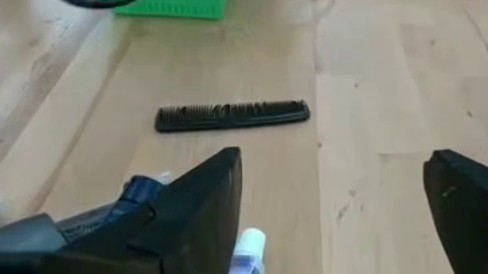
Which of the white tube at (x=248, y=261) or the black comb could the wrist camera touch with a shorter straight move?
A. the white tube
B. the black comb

A

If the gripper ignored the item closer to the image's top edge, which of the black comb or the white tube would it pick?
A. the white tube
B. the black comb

A

